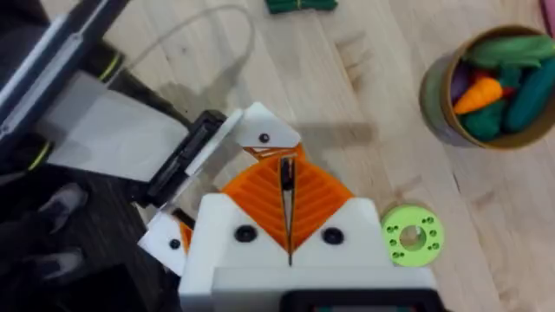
the green disc depth from viewpoint:
448 millimeters
the vegetable near (484, 92) depth value:
360 millimeters
width of the vegetable near (484, 92):
27 millimeters
